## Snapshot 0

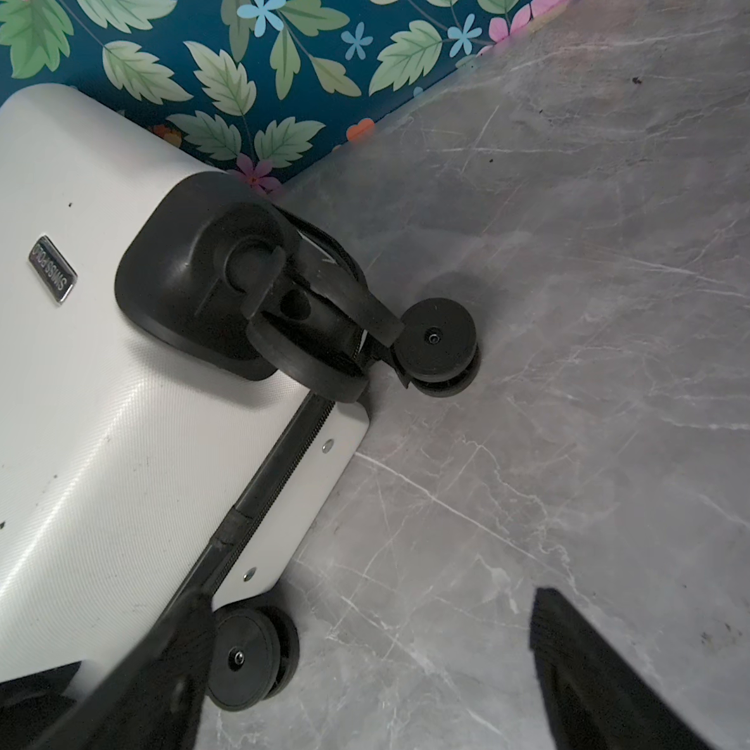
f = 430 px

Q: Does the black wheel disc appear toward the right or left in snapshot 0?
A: left
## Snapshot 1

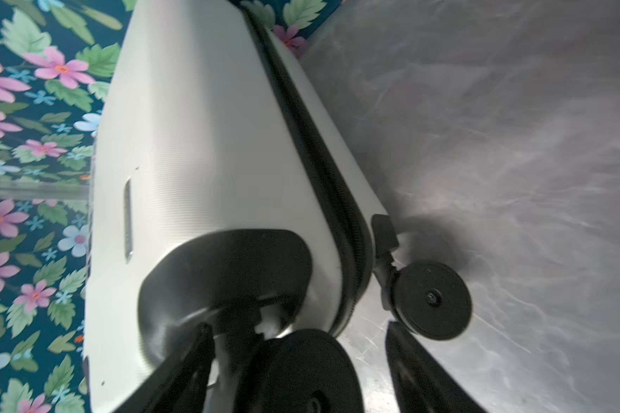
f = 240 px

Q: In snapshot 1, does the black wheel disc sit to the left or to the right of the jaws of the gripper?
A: right
